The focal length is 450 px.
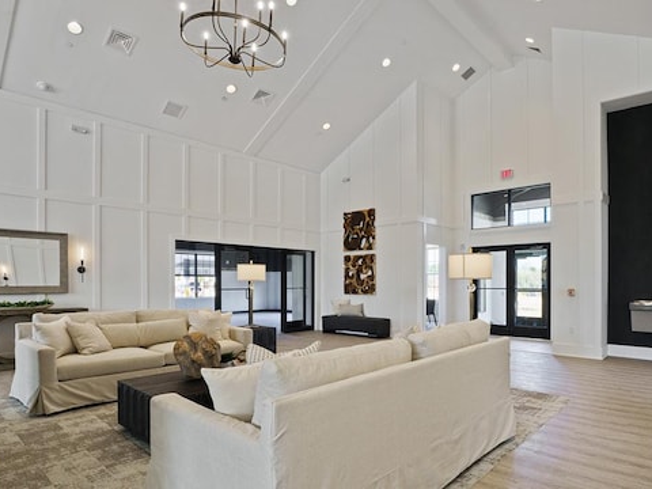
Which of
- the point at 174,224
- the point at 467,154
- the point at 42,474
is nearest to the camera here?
the point at 42,474

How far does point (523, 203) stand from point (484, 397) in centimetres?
701

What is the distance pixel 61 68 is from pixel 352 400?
6.78 meters

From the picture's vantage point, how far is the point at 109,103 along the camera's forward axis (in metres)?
7.47

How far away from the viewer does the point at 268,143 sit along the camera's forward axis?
9.58 meters

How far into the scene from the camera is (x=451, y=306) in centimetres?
1011

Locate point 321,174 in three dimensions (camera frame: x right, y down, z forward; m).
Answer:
(-0.10, -1.74, 11.34)

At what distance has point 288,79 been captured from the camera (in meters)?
8.28

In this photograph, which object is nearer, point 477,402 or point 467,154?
point 477,402

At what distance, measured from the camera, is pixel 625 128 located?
717cm

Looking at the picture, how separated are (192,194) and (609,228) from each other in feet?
24.2

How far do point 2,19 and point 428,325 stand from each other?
871 cm

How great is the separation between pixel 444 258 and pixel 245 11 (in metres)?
6.34

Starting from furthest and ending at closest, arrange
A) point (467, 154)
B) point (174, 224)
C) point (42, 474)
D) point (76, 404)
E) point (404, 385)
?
point (467, 154), point (174, 224), point (76, 404), point (42, 474), point (404, 385)

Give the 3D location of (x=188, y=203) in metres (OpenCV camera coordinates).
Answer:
(-2.57, -0.78, 8.69)

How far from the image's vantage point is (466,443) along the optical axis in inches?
116

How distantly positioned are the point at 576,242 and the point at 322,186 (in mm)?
6023

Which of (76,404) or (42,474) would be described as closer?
(42,474)

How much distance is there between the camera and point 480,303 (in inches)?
387

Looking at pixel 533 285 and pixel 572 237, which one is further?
pixel 533 285

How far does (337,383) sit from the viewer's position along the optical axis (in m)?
2.16

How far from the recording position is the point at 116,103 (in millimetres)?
7504

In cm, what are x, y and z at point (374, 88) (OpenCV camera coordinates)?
(101, -323, 942)
